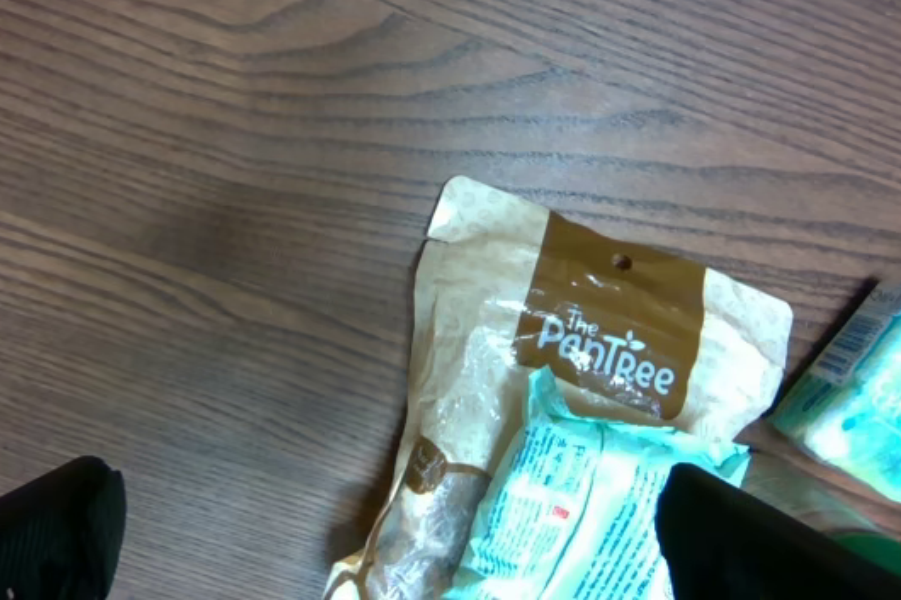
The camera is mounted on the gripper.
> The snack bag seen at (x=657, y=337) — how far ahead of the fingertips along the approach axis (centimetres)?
Around 11.0 cm forward.
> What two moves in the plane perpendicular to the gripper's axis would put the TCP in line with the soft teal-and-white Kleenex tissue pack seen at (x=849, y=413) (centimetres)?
You'd move 18.2 cm right and 6.2 cm down.
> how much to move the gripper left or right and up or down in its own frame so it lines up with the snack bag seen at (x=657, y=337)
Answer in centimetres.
Go 10.6 cm right and 3.4 cm down.
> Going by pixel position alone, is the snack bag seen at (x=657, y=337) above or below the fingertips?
The snack bag seen at (x=657, y=337) appears above the fingertips in the picture.
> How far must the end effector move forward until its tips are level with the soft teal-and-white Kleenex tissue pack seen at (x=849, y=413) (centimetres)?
About 10.0 cm, forward only.
